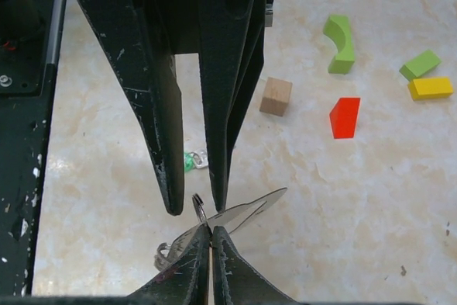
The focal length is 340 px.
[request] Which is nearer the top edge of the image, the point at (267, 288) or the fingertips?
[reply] the fingertips
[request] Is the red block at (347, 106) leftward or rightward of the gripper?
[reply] right
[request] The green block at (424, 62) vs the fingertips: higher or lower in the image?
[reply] higher
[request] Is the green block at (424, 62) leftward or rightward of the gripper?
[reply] right
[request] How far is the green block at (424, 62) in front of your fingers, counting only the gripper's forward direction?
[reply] 331 mm
